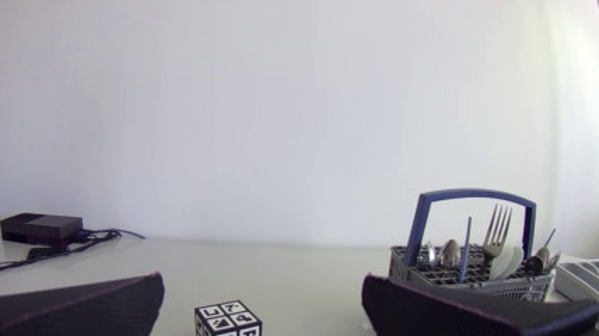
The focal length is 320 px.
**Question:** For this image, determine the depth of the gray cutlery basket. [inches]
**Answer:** 13.9 inches

